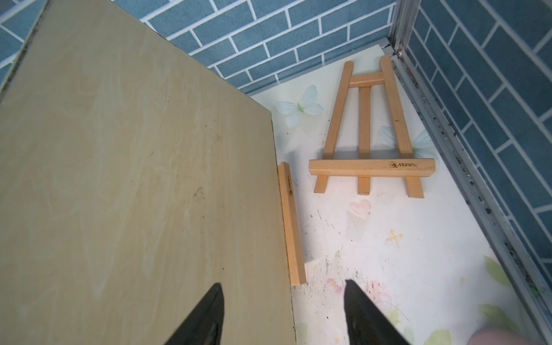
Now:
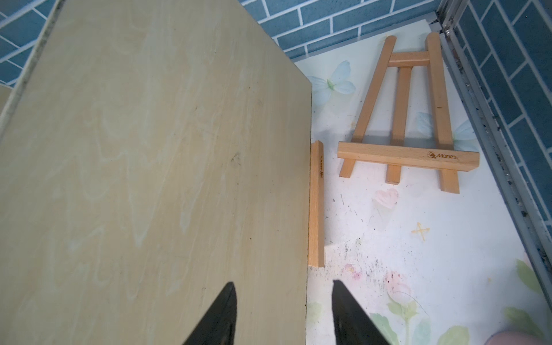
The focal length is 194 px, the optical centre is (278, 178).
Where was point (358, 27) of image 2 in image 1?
[321, 54]
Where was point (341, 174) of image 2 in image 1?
[315, 190]
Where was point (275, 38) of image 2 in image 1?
[246, 70]
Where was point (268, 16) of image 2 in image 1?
[237, 52]
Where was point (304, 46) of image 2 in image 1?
[275, 74]
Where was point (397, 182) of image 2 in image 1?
[367, 193]
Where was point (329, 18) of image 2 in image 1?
[294, 49]
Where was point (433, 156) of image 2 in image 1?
[394, 166]
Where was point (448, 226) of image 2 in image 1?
[418, 230]
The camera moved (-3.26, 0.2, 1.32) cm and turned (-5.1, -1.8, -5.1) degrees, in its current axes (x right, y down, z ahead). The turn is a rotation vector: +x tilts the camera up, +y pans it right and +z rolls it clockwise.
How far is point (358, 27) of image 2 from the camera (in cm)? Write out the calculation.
In image 1: (321, 54)
Lens distortion: small, but non-square pixels can throw off triangulation
Depth ≈ 44.5 cm
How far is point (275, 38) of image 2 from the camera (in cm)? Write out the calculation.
In image 1: (246, 70)
Lens distortion: small, but non-square pixels can throw off triangulation
Depth ≈ 44.8 cm
